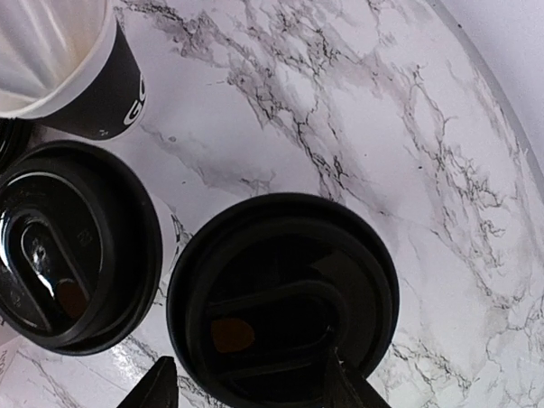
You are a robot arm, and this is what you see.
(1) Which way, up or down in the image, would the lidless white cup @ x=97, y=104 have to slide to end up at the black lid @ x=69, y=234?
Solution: down
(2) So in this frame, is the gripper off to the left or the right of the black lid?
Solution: right
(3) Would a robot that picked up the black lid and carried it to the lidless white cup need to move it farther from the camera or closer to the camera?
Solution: farther
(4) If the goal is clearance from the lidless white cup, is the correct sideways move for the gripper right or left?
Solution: right
